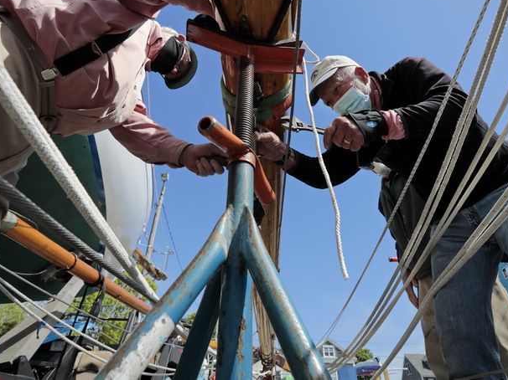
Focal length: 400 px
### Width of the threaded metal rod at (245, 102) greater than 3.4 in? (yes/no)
no

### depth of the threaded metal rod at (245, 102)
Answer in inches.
36.3

